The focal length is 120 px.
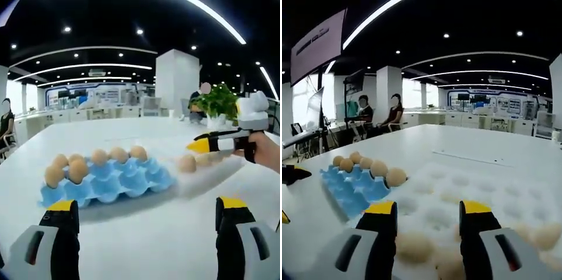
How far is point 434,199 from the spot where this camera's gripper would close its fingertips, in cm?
6.3

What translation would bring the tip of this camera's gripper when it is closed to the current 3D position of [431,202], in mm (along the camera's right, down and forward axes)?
(-3, 35, 47)

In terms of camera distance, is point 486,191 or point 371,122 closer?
point 486,191

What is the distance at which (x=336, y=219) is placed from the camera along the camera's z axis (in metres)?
0.147

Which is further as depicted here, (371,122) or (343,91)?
(343,91)

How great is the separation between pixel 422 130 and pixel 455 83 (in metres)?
6.473

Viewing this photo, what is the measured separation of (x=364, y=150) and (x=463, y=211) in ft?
1.710

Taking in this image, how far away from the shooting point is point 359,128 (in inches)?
85.25

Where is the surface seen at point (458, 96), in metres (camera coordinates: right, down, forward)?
(1.788, -2.244, 5.763)

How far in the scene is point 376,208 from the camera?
0.272ft

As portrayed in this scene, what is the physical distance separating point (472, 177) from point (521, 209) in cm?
12.3

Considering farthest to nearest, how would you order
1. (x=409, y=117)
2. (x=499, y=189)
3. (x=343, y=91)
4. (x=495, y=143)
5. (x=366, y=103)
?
(x=343, y=91)
(x=409, y=117)
(x=366, y=103)
(x=495, y=143)
(x=499, y=189)

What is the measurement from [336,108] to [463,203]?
4.494 meters

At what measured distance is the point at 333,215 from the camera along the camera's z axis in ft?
0.501

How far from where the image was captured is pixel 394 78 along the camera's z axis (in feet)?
13.753

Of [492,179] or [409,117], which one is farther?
[409,117]

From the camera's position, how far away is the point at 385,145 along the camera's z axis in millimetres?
576

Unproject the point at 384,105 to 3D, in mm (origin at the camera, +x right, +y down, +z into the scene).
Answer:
(-1356, -1271, 4236)

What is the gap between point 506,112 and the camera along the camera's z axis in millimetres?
2576

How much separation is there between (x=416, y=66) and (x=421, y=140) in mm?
5115

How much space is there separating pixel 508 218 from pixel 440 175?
159 mm

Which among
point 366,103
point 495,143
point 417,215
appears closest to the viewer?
point 417,215

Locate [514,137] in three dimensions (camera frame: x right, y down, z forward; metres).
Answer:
(0.606, -0.024, 0.650)

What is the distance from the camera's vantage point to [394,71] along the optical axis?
4.131 meters

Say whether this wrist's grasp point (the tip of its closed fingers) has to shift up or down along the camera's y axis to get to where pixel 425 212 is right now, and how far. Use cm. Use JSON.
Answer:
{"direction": "down", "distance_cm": 4.2}

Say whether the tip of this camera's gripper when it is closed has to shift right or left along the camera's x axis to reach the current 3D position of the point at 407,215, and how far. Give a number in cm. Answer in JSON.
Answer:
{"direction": "left", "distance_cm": 3.9}

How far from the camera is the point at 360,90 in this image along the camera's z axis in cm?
150.6
